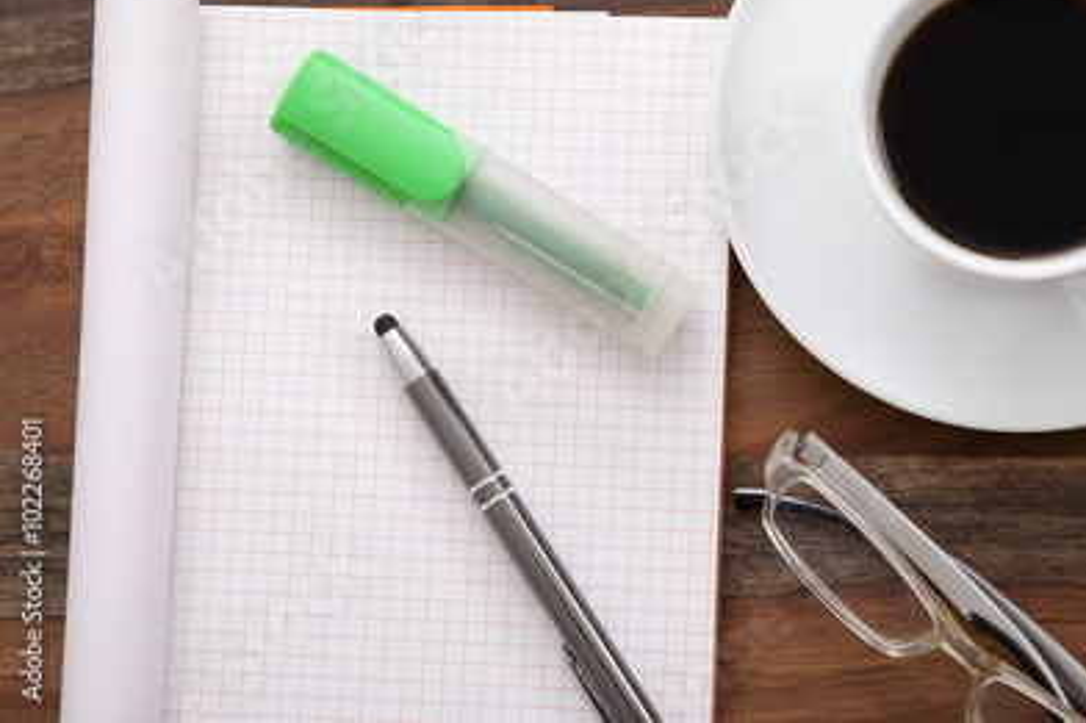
Tell me the distance from the viewpoint to the spot at pixel (1026, 297). [centimeters]
approx. 47.4 cm
Given 75 cm, is the highlighter cap nearer the camera than that? True or false?
true
Measure the grid paper page at (547, 391) to the green highlighter at (480, 200), straight line. [centimeters]
approx. 5.1 cm
Are the camera and the grid paper page at (547, 391) more than 30 cm apart? True or false?
true
Tell me the distance between the camera and the green highlighter. [centimeters]
approx. 50.1 cm
Tell me the distance from the viewpoint to the silver pen. [centimeters]
approx. 49.6 cm
What's the depth of the spot at pixel (724, 461) in this frame, in centimeters?
approx. 50.3 cm
